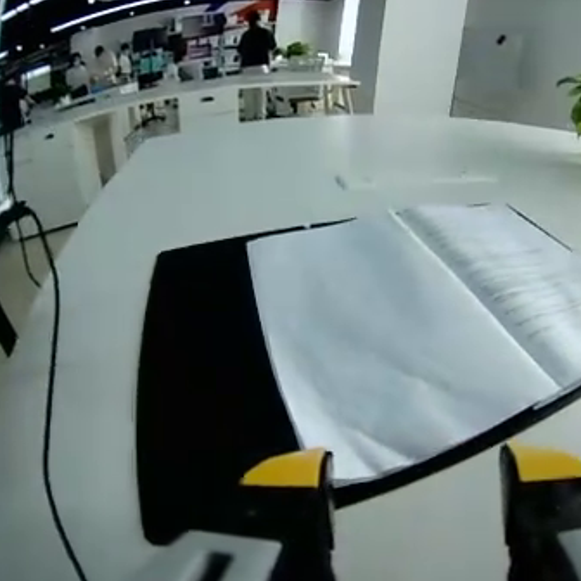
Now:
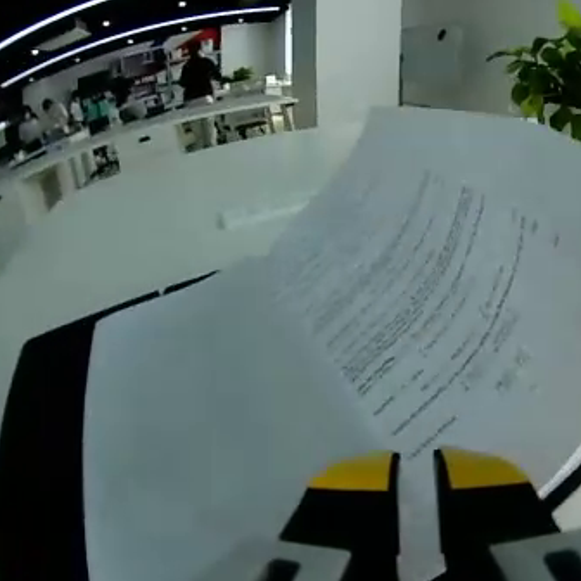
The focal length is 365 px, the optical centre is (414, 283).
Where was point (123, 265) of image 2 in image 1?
[254, 204]
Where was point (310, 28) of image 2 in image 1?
[377, 17]
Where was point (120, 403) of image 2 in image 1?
[296, 300]
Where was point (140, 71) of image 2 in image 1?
[198, 33]
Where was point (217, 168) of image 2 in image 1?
[314, 138]
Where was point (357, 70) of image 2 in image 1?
[416, 62]
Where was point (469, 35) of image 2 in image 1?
[528, 45]
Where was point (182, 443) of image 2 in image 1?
[365, 325]
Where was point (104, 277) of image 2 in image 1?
[236, 211]
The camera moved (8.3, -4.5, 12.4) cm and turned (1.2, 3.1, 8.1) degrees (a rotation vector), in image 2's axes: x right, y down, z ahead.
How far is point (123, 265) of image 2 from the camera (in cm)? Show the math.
In image 1: (254, 204)
Lens distortion: too large to triangulate
Estimated depth ≈ 32.8 cm
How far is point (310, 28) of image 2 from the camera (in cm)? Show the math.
In image 1: (377, 17)
Lens distortion: too large to triangulate
Estimated depth ≈ 217.6 cm
